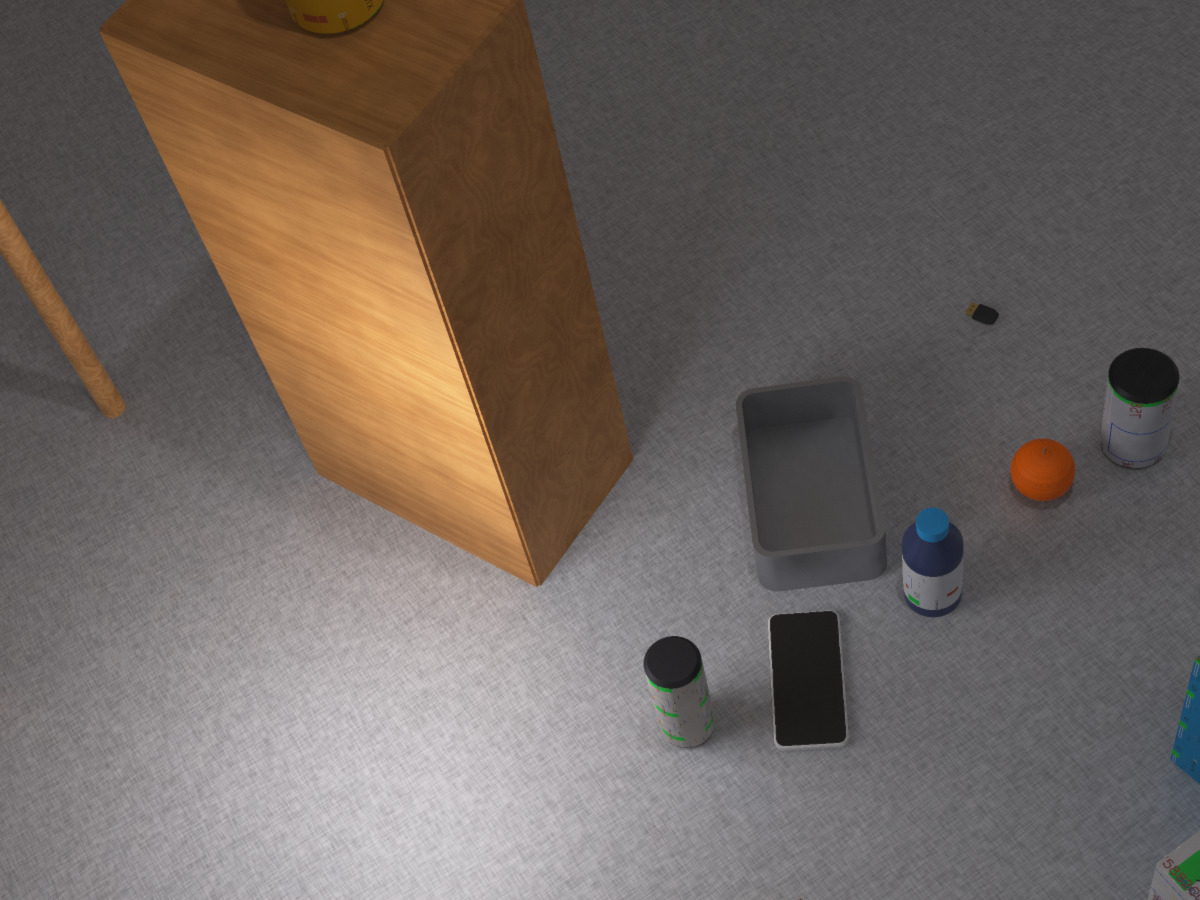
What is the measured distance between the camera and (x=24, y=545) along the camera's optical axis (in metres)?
2.051

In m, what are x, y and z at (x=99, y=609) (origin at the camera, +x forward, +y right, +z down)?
(1.990, -0.526, 0.168)

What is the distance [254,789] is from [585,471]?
0.451 m

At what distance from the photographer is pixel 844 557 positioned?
1.836 m

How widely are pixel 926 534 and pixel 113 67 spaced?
1.307 m

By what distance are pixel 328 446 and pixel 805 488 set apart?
1.621 ft

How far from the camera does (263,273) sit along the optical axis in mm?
1702

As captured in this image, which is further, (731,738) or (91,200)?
(91,200)

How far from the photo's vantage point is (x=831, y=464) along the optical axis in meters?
1.953

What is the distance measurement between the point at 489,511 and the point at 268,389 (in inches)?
16.08

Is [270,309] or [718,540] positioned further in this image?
[718,540]

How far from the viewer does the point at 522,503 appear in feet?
5.955

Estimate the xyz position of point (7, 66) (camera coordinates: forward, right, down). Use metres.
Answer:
(2.488, -0.779, -0.504)

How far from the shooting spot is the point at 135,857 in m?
1.824

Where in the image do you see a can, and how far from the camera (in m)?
(679, 691), 1.701 m

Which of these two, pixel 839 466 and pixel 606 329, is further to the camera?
pixel 606 329

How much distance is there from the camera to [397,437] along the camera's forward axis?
5.989 feet

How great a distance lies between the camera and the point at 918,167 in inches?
85.13
